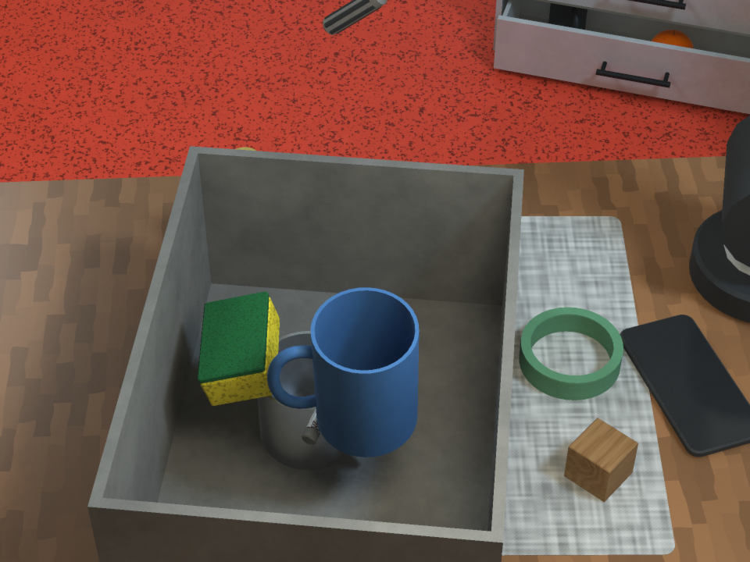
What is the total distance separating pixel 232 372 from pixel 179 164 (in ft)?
4.976

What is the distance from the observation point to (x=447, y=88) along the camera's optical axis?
9.567 feet

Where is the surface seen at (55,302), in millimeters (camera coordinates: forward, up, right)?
(1513, -21, -308)

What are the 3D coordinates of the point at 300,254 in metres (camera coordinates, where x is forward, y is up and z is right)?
(1.486, 0.025, -0.070)

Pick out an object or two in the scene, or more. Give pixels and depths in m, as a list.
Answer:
- phone [689,384]: 1.431 m
- mug [359,396]: 1.200 m

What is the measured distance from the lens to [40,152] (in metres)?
2.787

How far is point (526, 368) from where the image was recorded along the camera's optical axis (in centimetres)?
143.9

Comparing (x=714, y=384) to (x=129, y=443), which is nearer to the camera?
(x=129, y=443)

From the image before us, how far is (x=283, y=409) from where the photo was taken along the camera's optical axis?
4.319 ft

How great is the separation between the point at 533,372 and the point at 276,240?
270 millimetres

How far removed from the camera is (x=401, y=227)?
1.447m

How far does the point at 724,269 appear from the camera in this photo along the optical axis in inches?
58.94

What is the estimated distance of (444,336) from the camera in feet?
4.850

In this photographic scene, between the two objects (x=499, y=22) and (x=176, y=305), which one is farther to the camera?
(x=499, y=22)

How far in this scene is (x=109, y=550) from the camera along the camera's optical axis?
1.173 meters

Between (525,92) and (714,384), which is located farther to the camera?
(525,92)

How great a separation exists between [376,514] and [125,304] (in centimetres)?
34.6

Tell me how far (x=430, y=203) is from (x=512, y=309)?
18.5cm
